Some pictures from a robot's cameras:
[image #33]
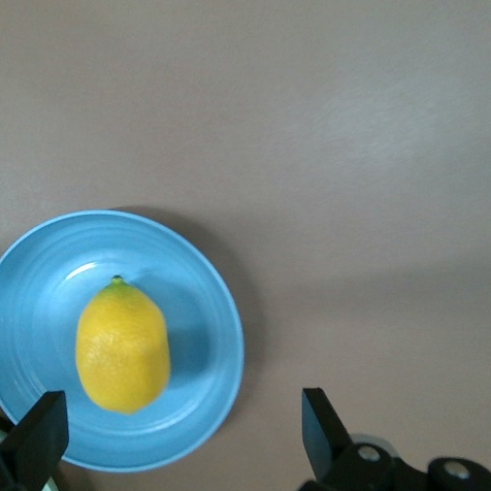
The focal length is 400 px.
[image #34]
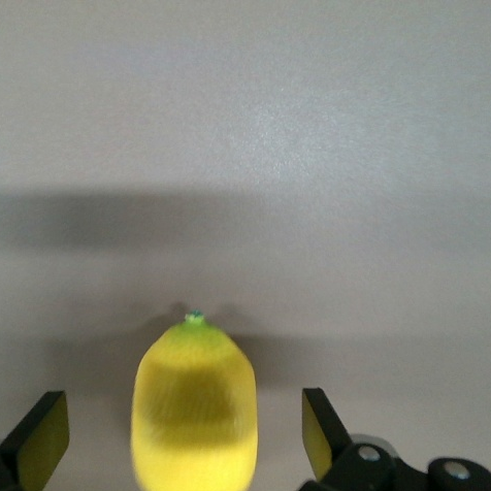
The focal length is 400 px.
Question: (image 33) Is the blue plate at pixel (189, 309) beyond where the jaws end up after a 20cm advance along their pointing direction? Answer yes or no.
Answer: No

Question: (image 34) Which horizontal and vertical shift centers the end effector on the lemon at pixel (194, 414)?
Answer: 0.4cm to the right and 0.4cm down, then it's aligned.

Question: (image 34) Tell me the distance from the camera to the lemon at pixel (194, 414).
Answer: Its depth is about 15.6cm.

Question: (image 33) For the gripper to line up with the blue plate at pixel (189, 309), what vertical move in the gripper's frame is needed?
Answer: I'd say 0.1cm up.

